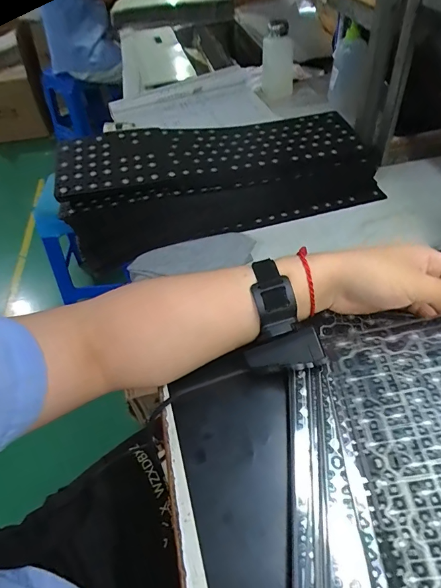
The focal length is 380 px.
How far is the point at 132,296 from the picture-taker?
0.361 m

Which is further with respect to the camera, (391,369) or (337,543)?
(391,369)

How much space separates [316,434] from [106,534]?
0.339m

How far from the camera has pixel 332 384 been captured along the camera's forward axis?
0.345 meters

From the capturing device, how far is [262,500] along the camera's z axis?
0.301 m

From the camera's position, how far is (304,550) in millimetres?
267

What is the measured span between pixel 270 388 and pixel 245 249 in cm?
20.6

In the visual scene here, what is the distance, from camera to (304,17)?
1.197 meters

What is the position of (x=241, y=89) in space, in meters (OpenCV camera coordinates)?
(0.048, -0.473, 0.884)

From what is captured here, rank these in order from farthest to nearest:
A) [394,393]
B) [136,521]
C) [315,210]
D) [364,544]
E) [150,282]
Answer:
[315,210], [136,521], [150,282], [394,393], [364,544]

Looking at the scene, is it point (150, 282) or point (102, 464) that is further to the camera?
point (102, 464)

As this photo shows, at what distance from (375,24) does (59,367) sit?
0.582 m

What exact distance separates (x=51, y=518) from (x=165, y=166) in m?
0.487

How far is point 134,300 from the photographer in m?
0.358

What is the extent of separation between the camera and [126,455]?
22.48 inches

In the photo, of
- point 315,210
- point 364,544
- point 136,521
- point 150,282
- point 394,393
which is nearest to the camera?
point 364,544

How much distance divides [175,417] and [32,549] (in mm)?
277

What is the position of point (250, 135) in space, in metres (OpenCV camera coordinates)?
(0.048, -0.252, 0.608)

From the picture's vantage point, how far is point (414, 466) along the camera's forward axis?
282mm

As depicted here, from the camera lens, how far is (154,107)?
810 millimetres

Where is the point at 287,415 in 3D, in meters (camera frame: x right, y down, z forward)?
(0.059, 0.108, 0.339)

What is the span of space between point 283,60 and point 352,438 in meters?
0.786

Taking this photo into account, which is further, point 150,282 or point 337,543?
point 150,282
